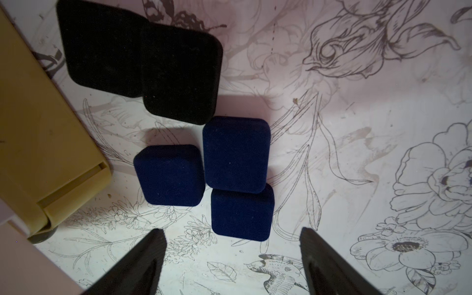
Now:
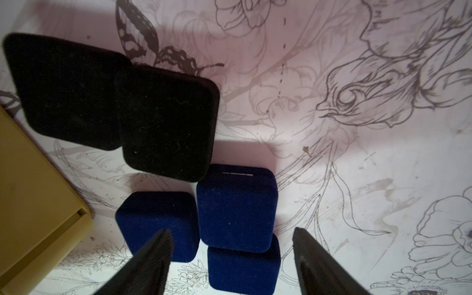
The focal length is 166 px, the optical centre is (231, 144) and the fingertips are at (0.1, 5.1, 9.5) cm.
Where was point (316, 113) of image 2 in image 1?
[302, 67]
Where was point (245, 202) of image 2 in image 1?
[243, 141]
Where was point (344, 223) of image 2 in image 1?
[331, 173]
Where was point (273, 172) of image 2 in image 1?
[268, 123]
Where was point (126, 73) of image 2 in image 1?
[150, 26]
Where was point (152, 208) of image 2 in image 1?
[164, 154]
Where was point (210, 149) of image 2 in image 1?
[215, 93]
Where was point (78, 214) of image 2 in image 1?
[100, 167]
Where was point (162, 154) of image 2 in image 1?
[176, 97]
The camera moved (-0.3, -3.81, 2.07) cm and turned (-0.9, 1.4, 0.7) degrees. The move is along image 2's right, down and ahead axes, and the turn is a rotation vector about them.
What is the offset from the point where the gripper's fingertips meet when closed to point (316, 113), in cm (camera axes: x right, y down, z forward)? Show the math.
Match in image 1: (302, 67)
Lens distortion: small
Corrected for the turn = (302, 67) rotated by (0.9, -1.4, -0.7) degrees = (297, 64)
Parallax in y = 64 - 113 = -49 px
Pixels from centre = 64 - 144 = -80 px
Depth = (focal length * move down - pixels from centre * move ahead) / parallax = (166 * (-3.81) - (-80) * 2.07) / (-49) = (-632.46 - (-165.6)) / (-49) = -466.86 / (-49) = 9.5 cm
Right of the camera = (x - centre x) * depth / focal length = (316 - 231) * 9.5 / 166 = 4.9 cm
Down from the camera = (y - centre y) * depth / focal length = (113 - 144) * 9.5 / 166 = -1.8 cm
Offset = (right, down, depth) - fingertips = (4.9, -1.8, 9.5) - (0.1, 5.1, 9.5) = (4.8, -6.9, 0.0) cm
Between the fingers? no
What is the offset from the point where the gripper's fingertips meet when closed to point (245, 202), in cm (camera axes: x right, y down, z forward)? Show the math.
Match in image 1: (243, 141)
Lens distortion: small
Corrected for the turn = (243, 141) rotated by (0.9, -1.4, -0.7) degrees = (239, 138)
Parallax in y = 138 - 202 = -64 px
Pixels from centre = 138 - 144 = -6 px
Depth = (focal length * move down - pixels from centre * move ahead) / parallax = (166 * (-3.81) - (-6) * 2.07) / (-64) = (-632.46 - (-12.42)) / (-64) = -620.04 / (-64) = 9.7 cm
Right of the camera: about 0.8 cm
Down from the camera: about 3.1 cm
Offset = (right, down, depth) - fingertips = (0.8, 3.1, 9.7) - (0.1, 5.1, 9.5) = (0.7, -2.0, 0.2) cm
Between the fingers? maybe
